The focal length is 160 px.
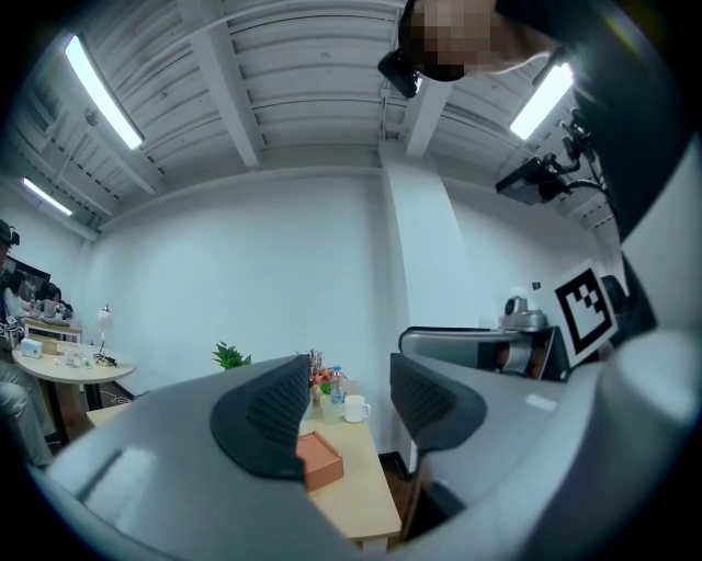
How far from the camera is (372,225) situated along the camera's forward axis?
58.74 inches

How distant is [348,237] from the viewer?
1436 mm

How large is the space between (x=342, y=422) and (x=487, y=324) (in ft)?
5.151

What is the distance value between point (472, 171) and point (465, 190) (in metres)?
0.448

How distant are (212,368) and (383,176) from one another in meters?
2.453

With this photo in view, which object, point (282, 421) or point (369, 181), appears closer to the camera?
point (282, 421)

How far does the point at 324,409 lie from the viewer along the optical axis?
60.2 cm

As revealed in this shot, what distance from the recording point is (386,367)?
1.150 meters

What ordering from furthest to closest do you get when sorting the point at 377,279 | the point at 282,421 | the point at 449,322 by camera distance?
the point at 377,279 > the point at 449,322 > the point at 282,421

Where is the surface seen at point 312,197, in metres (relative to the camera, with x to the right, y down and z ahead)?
(-0.389, -0.806, 1.528)

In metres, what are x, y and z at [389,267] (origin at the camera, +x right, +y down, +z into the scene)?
(0.331, -0.091, 1.390)

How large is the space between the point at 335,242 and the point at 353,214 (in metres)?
0.355

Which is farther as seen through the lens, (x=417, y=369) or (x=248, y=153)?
(x=248, y=153)

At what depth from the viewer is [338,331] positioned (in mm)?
1214

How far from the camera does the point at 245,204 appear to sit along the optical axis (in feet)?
4.825

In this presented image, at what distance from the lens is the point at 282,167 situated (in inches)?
59.21

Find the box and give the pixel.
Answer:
(321, 460)

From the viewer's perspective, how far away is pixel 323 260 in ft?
4.471
